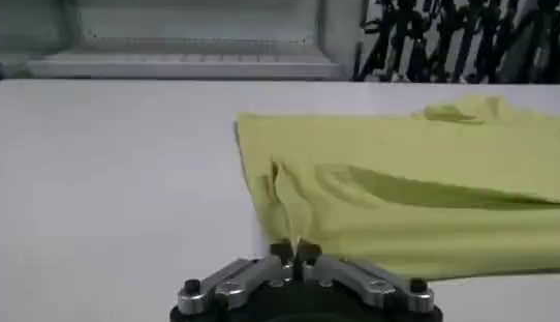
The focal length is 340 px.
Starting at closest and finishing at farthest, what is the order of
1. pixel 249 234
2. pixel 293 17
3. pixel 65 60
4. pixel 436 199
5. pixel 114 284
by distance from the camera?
pixel 114 284, pixel 249 234, pixel 436 199, pixel 65 60, pixel 293 17

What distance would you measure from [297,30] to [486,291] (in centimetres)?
128.8

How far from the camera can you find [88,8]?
1221 mm

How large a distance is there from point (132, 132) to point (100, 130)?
38mm

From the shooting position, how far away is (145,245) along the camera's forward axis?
9.06 inches

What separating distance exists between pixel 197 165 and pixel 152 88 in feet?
0.933

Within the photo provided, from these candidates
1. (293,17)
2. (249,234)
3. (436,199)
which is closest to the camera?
(249,234)

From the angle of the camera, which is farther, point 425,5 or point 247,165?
point 425,5

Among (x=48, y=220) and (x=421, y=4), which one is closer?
(x=48, y=220)

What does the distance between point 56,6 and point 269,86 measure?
1008 millimetres

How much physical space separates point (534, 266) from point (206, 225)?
229 millimetres

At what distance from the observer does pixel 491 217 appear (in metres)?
0.265

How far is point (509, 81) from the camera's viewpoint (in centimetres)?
136.4

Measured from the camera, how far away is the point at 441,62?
122.6 centimetres

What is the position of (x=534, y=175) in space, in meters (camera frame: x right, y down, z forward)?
(0.239, 0.014, 0.322)

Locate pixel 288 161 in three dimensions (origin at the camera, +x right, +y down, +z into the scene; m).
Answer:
(0.008, 0.000, 0.338)

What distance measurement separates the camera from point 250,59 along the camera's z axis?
1099mm

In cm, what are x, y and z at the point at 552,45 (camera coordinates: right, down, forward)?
(97.6, -41.4, 123.8)

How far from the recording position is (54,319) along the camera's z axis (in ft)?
0.581

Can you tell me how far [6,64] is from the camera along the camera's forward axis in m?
0.878

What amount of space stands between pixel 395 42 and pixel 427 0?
158 mm

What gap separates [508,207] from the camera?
0.928ft

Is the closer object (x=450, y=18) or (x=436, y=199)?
(x=436, y=199)
